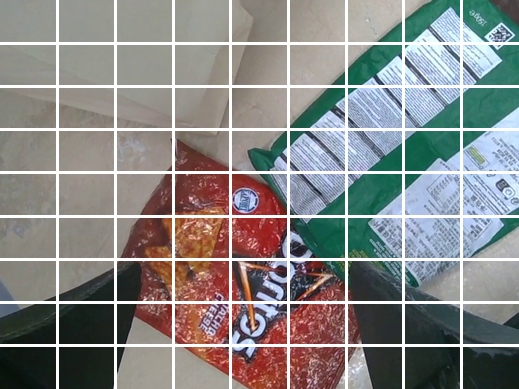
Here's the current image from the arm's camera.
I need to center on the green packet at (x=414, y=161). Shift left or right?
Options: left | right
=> right
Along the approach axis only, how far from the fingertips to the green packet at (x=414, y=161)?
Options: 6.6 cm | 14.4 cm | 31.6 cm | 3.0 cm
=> 14.4 cm
